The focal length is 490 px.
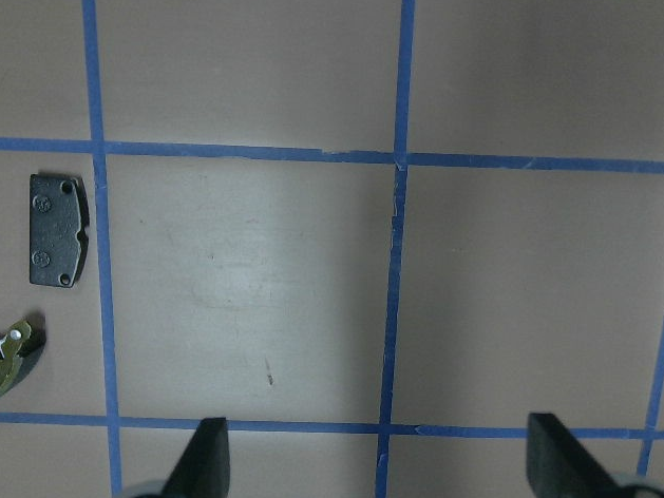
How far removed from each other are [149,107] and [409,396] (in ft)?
1.061

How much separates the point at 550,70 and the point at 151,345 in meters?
0.395

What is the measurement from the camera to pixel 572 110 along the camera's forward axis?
38.3 cm

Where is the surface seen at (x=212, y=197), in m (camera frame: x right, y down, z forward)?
(-0.096, -0.041, 0.397)

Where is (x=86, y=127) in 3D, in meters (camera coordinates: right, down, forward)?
(-0.193, -0.096, 0.386)

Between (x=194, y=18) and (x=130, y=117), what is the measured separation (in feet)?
0.297

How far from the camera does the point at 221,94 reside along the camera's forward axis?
0.381 m

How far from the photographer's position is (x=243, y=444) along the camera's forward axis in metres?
0.440

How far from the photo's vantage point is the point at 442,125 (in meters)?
0.386

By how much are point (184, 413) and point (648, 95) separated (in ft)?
1.530

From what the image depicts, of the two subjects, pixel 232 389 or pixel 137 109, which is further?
pixel 232 389

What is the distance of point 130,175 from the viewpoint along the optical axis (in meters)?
0.393

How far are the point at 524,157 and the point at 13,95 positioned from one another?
1.326ft

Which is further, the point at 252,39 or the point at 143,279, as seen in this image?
the point at 143,279

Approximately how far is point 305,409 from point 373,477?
0.091 m

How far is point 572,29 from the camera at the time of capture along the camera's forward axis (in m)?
0.372

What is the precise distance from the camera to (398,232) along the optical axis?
0.402 meters

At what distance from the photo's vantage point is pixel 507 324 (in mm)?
418

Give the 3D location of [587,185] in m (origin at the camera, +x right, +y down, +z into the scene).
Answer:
(0.207, -0.052, 0.395)

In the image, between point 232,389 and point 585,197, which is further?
point 232,389

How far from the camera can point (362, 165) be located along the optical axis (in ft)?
1.285
